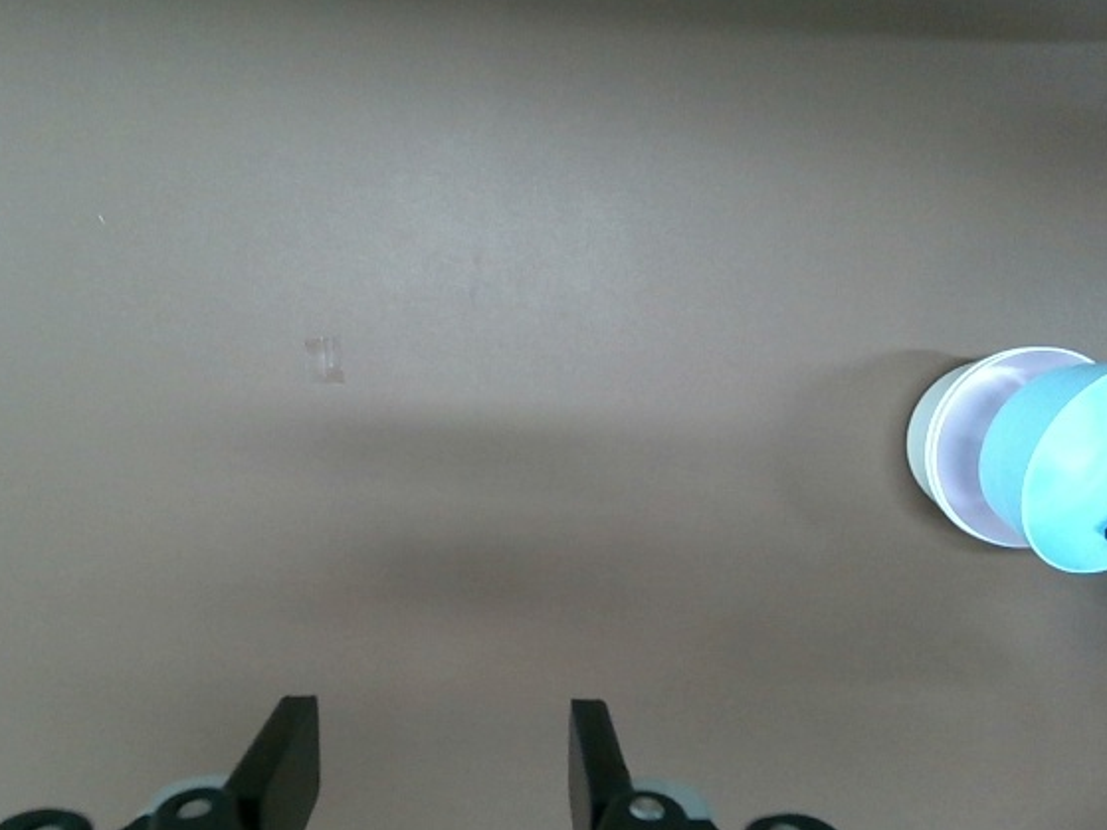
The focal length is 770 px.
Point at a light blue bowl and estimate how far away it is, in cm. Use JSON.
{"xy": [1050, 446], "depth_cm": 38.2}
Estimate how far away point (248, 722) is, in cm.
52.0
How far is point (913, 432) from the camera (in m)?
0.484
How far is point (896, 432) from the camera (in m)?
0.493
